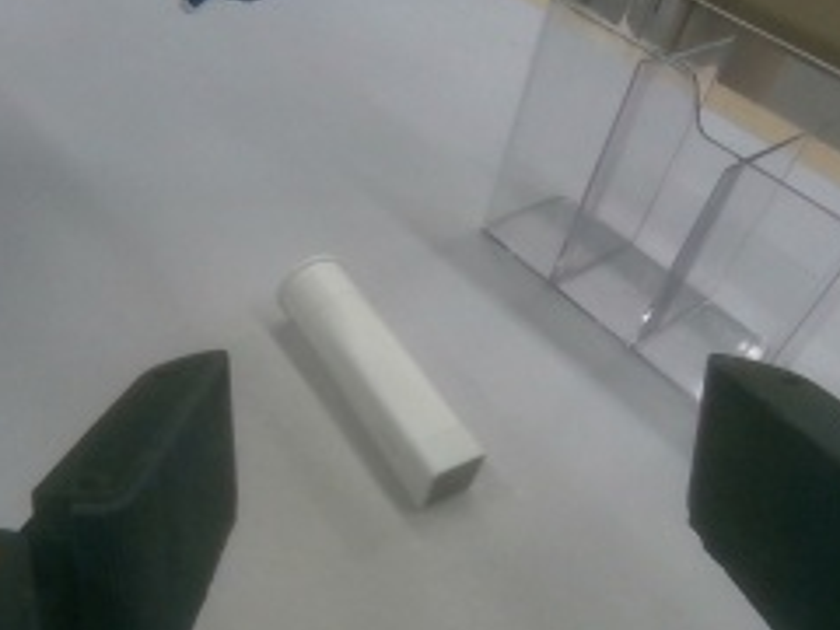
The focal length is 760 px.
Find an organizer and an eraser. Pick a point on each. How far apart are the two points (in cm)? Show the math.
Organizer: at (719, 173), depth ≈ 23.3 cm
Eraser: at (425, 439), depth ≈ 21.6 cm
Gap in the image plane ≈ 12.1 cm
Depth gap = 23.3 - 21.6 = 1.7 cm
Total distance = sqrt(gap in the image plane^2 + depth gap^2) = sqrt(12.1^2 + 1.7^2) = 12.2 cm
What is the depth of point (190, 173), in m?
0.318
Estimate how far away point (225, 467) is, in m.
0.096
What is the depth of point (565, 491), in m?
0.237
